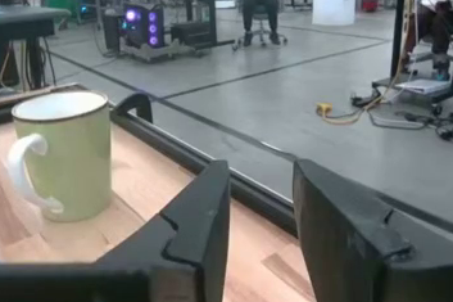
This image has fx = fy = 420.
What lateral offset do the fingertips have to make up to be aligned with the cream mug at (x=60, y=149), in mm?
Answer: 164 mm left
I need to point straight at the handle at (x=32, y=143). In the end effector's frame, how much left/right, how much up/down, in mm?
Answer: 185 mm left, 115 mm down
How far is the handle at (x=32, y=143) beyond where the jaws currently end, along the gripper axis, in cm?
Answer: 25.1 cm
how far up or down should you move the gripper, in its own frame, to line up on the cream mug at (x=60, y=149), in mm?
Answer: 126 mm down
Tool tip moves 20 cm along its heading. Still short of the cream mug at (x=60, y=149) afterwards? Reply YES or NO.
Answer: YES
